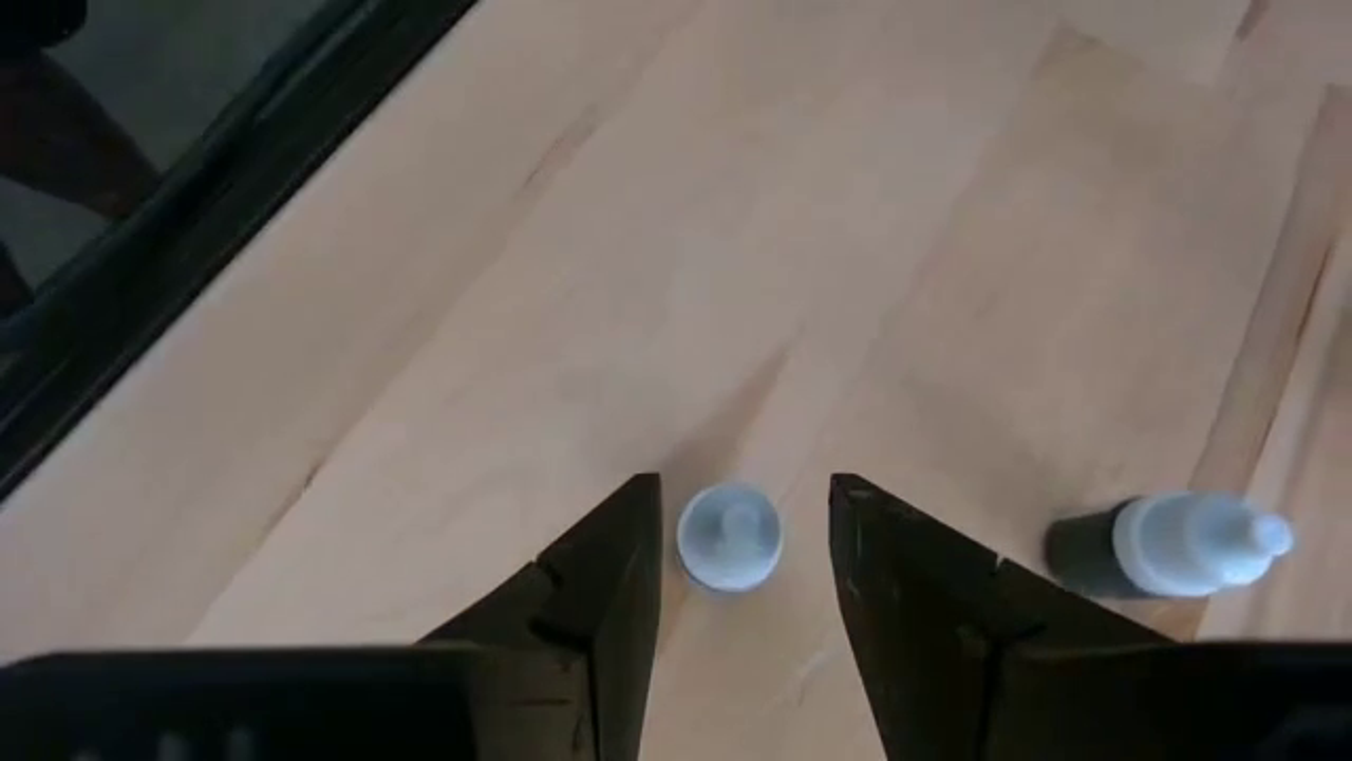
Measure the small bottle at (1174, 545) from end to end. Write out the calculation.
Actual span ≈ 4.7 cm
Edges: (1044, 545), (1291, 545)
Span in the image = 1291 - 1044 = 247 px
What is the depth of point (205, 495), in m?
0.144
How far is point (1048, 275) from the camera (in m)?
0.166
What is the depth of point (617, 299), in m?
0.161
